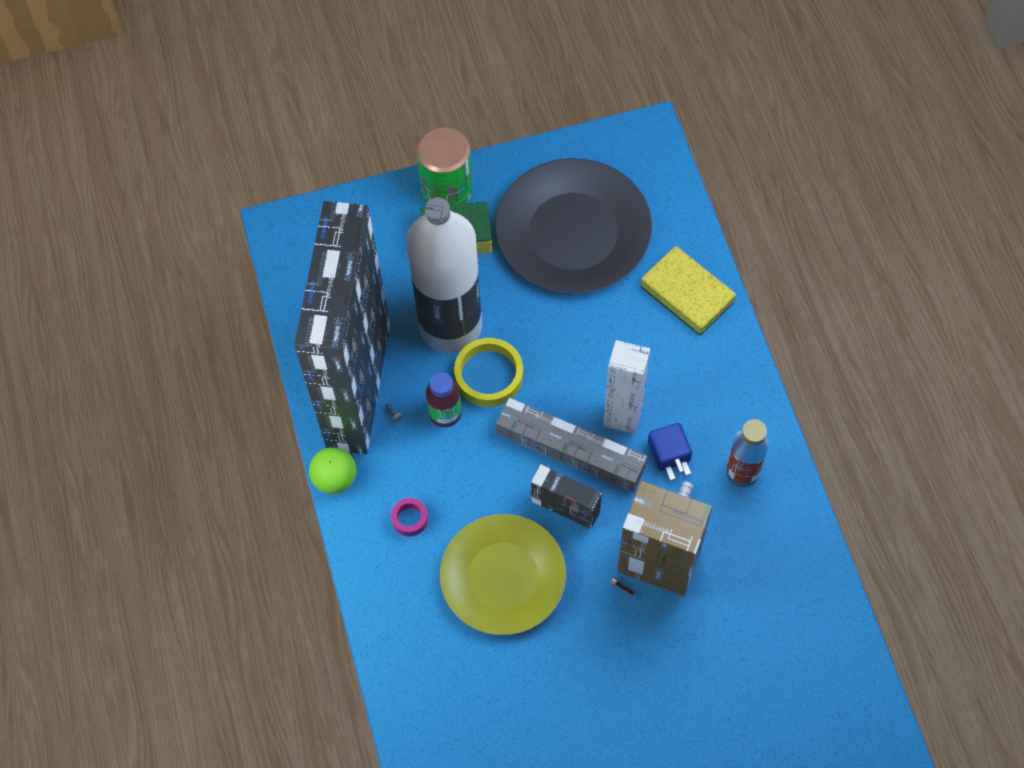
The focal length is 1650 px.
From the box at pixel <626, 386> to the spot at <487, 343> it is 25 cm.
From the viewpoint of this photo, the box at pixel <626, 386> is 209 cm away.
In the depth comparison of the spot at <377, 272> and the spot at <542, 128>, the closer one is the spot at <377, 272>.
Of the spot at <127, 137> and the spot at <522, 635>, the camera is closer to the spot at <522, 635>.
The camera sees the spot at <479, 621> at a depth of 209 cm.
